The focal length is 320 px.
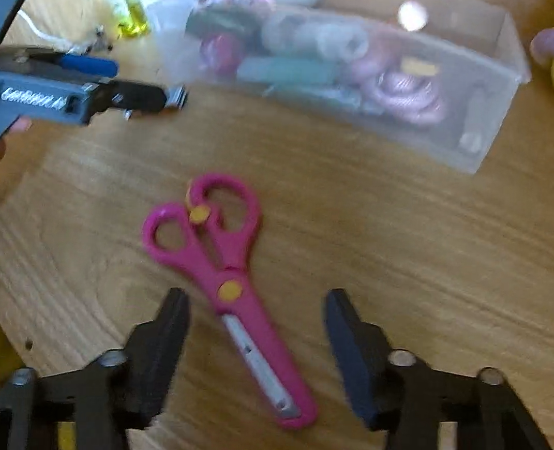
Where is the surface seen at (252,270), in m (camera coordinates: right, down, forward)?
(-0.011, 0.021, 0.144)

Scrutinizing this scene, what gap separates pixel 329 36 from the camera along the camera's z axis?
0.15 m

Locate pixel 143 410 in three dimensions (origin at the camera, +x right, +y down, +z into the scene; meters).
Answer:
(-0.031, 0.044, 0.061)

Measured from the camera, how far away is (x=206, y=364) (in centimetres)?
11.9

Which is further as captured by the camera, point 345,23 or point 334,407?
point 345,23

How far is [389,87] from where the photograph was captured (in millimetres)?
158

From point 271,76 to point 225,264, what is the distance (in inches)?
5.34

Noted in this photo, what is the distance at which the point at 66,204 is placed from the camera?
179 mm

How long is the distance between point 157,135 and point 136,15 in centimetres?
27.5

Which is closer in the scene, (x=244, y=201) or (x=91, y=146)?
(x=244, y=201)

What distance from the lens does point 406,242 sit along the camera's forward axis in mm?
146

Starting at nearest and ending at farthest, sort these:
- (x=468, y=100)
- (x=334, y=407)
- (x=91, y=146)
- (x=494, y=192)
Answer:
(x=334, y=407), (x=468, y=100), (x=494, y=192), (x=91, y=146)

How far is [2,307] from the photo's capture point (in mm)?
135

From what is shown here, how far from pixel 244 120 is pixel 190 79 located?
8.1 cm

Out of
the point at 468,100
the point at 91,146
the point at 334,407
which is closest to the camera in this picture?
the point at 334,407

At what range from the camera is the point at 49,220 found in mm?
173

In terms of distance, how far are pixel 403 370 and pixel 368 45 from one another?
5.89 inches

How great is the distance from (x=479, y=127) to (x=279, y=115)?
0.13m

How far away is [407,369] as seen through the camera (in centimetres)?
7.1

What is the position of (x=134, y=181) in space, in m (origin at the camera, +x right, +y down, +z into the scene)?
(-0.089, -0.027, 0.185)

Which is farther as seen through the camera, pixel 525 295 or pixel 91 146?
pixel 91 146

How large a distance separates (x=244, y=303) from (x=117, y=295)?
2.60 inches

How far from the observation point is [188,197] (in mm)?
168
